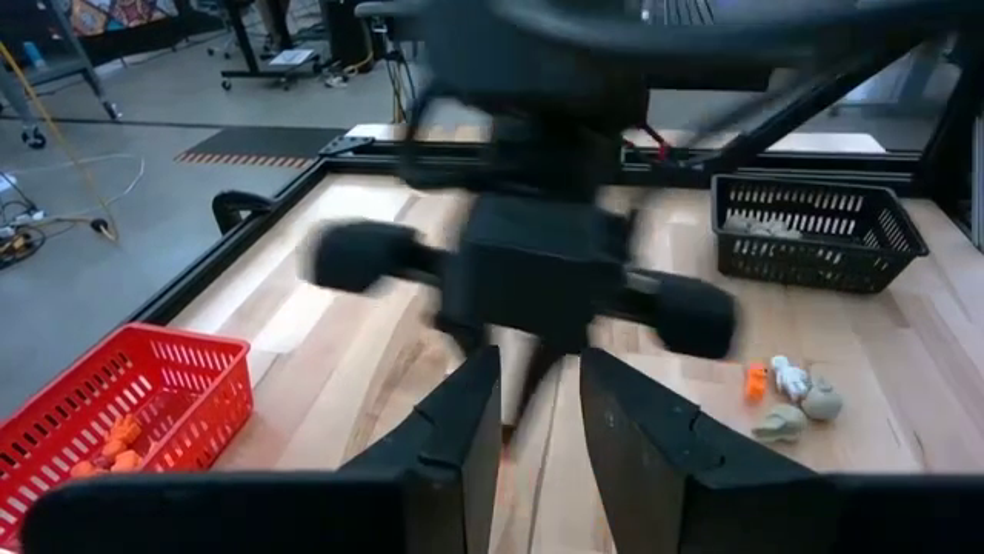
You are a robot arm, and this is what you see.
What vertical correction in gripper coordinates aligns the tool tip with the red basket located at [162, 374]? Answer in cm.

Down by 13.8 cm.

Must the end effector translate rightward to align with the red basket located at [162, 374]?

no

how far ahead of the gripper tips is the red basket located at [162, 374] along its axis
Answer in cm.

23.0 cm.

